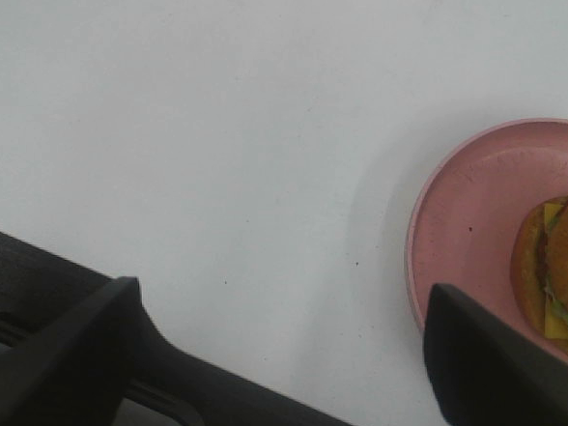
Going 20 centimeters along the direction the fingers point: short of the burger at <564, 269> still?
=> No
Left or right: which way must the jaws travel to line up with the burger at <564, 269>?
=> right
